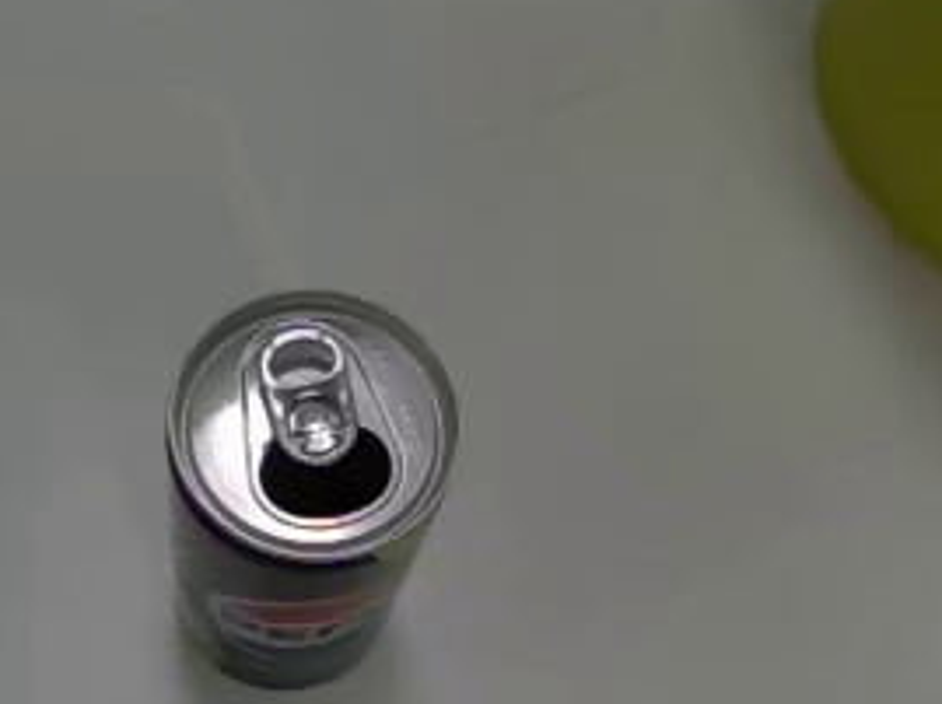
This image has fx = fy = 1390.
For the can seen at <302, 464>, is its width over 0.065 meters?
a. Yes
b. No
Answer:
b
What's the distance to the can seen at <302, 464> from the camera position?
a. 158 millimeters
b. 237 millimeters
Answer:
b
